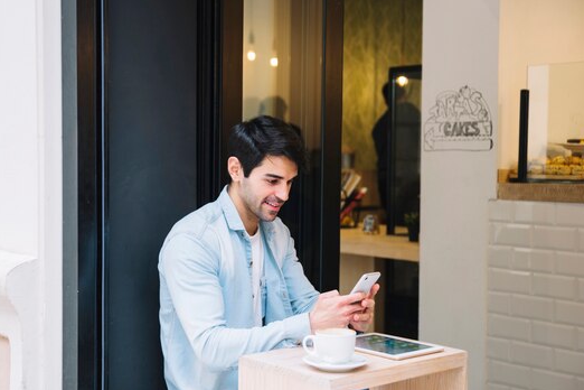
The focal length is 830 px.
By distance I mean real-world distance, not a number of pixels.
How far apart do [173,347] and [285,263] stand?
1.47 ft

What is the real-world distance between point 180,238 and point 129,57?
21.4 inches

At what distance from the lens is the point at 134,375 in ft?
7.60

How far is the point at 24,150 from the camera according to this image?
217 centimetres

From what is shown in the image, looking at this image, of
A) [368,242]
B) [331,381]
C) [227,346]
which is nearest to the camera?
[331,381]

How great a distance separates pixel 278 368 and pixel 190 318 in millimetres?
345

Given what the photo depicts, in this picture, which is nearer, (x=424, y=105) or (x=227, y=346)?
(x=227, y=346)

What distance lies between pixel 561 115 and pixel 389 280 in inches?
78.7

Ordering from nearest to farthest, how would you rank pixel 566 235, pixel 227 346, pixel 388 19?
pixel 227 346 → pixel 566 235 → pixel 388 19

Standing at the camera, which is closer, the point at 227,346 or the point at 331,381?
the point at 331,381

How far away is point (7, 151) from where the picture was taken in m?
2.24

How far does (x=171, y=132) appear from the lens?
7.84 ft

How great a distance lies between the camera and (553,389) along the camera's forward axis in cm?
381

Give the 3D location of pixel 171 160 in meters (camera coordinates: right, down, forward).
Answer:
(-0.35, -0.10, 2.39)

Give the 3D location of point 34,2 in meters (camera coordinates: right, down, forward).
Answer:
(-0.66, -0.49, 2.10)

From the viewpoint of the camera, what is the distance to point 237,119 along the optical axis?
2.52m

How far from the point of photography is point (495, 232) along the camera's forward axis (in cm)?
399

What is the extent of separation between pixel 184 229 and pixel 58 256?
33 centimetres

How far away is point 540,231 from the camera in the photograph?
3832 mm

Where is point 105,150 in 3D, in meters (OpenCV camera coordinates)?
(-0.50, -0.12, 2.21)

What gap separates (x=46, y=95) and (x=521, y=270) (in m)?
2.55

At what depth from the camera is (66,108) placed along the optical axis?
2.14m
